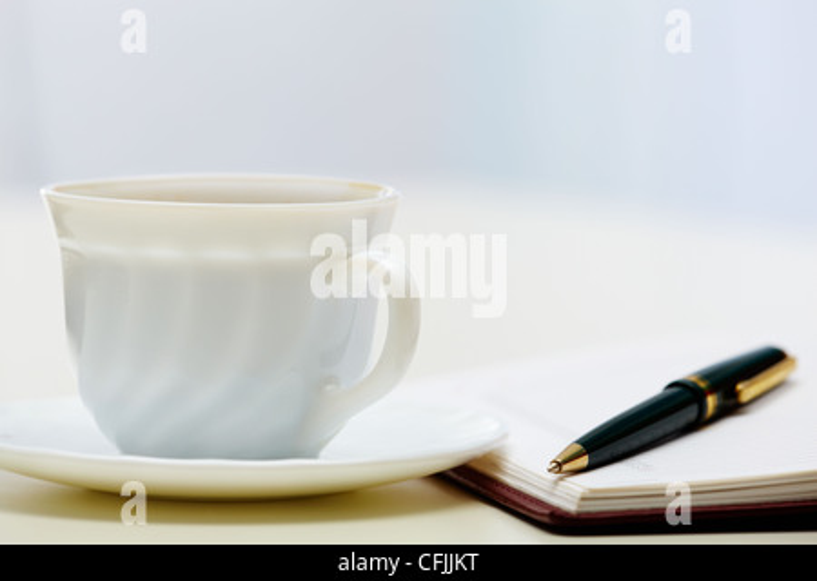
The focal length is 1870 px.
Is the pen clip nearer the camera than the white ceramic cup is? Write 1 for yes and 0 for no. 0
distance camera the pen barrel at [734, 380]
Roughly is fine. 54 cm
The pen clip at [765, 380] to pixel [538, 471], how far? Roughly is fine. 12 cm
Distance of pixel [538, 471] from the lens? Roughly is fine. 46 cm
How far away does the black pen sit from the point where this was shot? Roughly is fine. 50 cm
Who's farther from the camera here, the cup rim or pixel [55, 458]? the cup rim
What is the depth value of the cup handle? Roughly is fine. 46 cm
Are the camera and pixel [707, 476] separated by more than 30 cm? Write 1 for yes and 0 for no. 1
